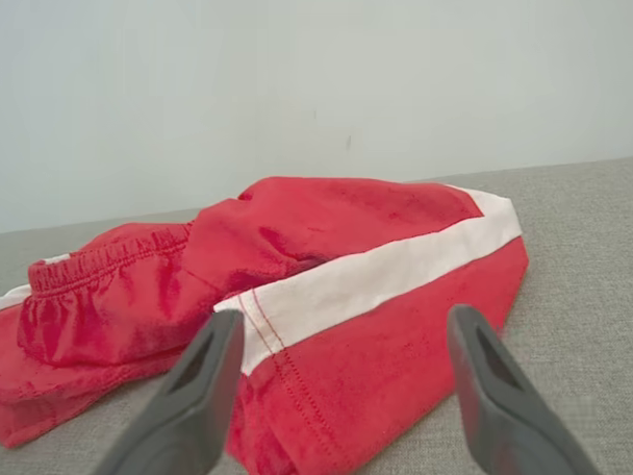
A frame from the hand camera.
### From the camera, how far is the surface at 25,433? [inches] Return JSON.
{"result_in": 9.5}

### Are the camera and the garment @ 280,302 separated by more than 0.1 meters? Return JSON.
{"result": true}

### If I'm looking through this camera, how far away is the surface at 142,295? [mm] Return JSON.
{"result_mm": 249}

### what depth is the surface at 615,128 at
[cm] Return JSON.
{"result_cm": 55.0}

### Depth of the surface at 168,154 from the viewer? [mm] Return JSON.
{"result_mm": 692}

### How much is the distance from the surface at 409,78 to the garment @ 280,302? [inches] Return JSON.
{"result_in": 17.7}

